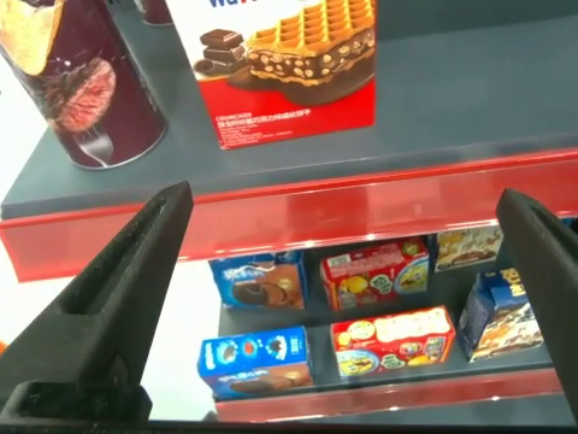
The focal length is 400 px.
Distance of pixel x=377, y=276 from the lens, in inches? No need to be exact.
approx. 21 in
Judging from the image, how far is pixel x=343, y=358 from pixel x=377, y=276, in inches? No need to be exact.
approx. 5 in
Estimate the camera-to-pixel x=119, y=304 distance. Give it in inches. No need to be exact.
approx. 3 in
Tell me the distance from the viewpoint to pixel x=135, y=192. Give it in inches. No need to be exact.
approx. 9 in
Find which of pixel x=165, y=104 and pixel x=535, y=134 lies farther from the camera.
pixel x=165, y=104
